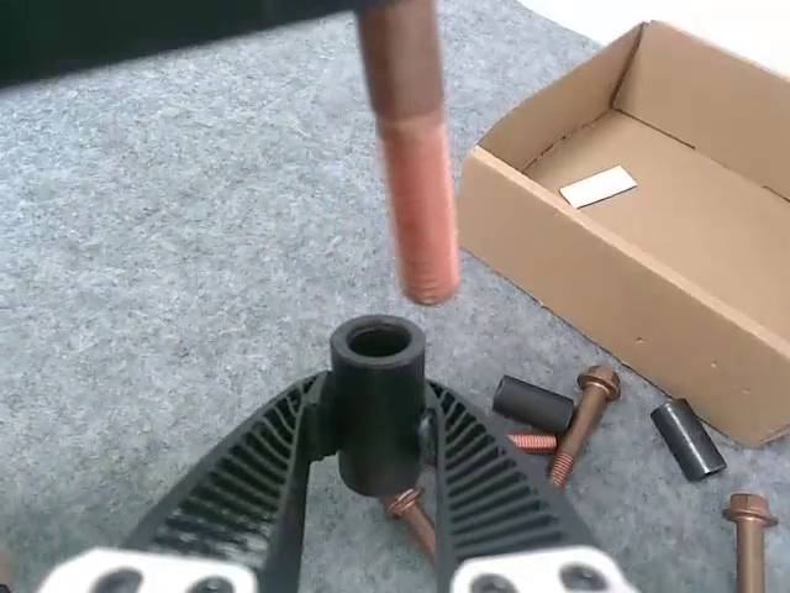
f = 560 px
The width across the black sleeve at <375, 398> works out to 22 millimeters.
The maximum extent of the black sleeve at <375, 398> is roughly 43 millimeters.
